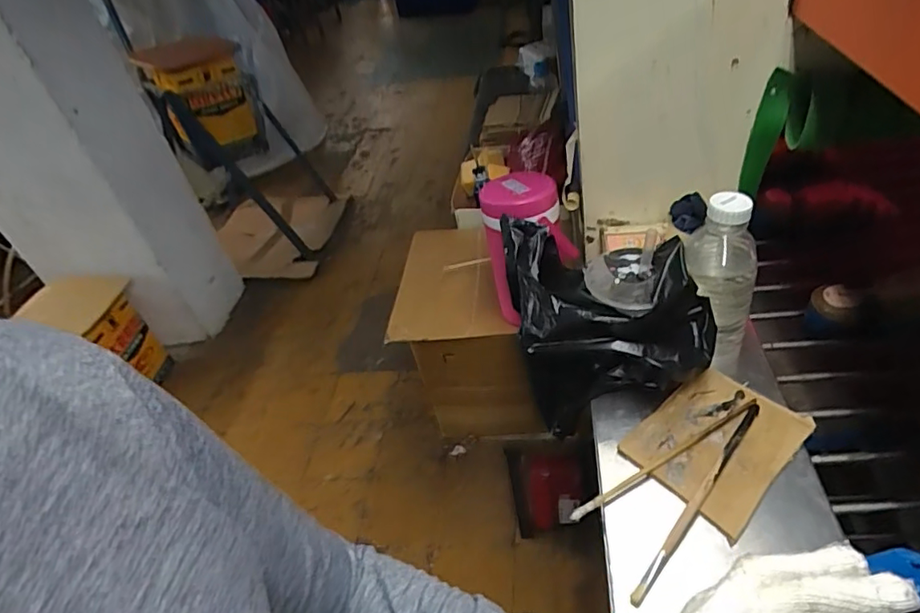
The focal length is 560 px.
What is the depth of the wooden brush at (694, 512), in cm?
59.0
